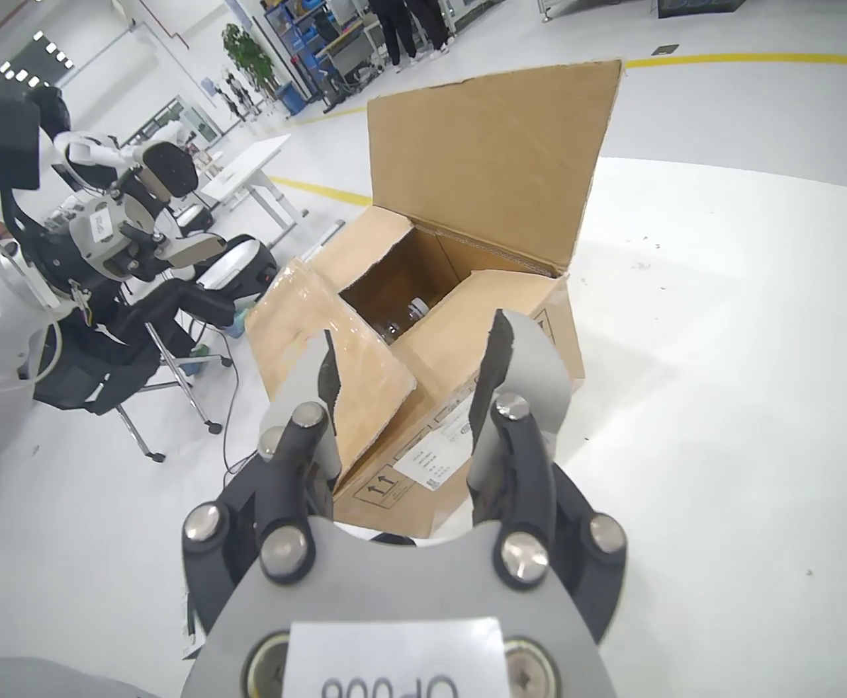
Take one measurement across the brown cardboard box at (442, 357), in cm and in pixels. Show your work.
Real size ≈ 39.3 cm
Edges: (420, 536), (477, 78)
Size in pixels = √((477 − 420)² + (536 − 78)²) = 462 px
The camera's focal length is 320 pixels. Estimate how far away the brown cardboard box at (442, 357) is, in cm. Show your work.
Distance = focal length × real size / size in pixels = 320 × 39.3 / 462 = 27.2 cm
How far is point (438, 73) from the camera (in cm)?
325.2
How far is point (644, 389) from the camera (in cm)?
29.1
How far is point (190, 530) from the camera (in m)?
0.063
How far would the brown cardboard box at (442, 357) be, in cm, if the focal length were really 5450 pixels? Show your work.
Distance = focal length × real size / size in pixels = 5450 × 39.3 / 462 = 463.6 cm
